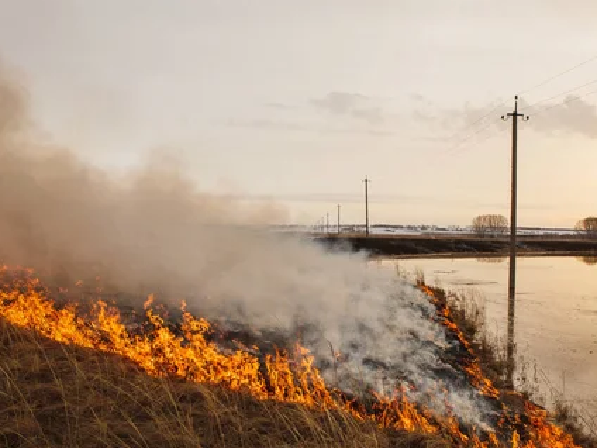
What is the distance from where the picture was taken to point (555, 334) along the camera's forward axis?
16159mm

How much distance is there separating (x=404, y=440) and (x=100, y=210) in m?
16.6

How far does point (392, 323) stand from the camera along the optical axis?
13.3 m

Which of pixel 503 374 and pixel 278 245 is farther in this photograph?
pixel 278 245

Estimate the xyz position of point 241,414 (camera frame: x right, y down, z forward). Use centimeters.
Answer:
(-76, 257, 618)

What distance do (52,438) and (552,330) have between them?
669 inches

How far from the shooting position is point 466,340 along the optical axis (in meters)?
14.5

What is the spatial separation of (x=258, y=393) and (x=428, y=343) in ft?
21.6

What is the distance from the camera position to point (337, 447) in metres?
5.23

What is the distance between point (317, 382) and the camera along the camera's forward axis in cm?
920

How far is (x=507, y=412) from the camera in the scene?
8.99 metres

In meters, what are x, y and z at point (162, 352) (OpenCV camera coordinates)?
(-2.84, 2.72, 9.80)

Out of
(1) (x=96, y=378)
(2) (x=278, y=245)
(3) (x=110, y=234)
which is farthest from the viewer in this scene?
(2) (x=278, y=245)

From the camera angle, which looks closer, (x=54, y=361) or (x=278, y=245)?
(x=54, y=361)

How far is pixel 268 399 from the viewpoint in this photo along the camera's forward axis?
7112 mm

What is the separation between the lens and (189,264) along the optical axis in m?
16.8

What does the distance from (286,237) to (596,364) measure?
52.2 feet

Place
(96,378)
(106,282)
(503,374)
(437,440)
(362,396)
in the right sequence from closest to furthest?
(437,440), (96,378), (362,396), (503,374), (106,282)

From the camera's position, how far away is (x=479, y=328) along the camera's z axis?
16413 mm

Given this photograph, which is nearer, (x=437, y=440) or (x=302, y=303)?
(x=437, y=440)

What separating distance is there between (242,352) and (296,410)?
14.1ft

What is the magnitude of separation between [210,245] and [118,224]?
372cm

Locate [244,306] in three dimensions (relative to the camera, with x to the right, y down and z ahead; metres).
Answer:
(-1.52, 2.36, 13.12)
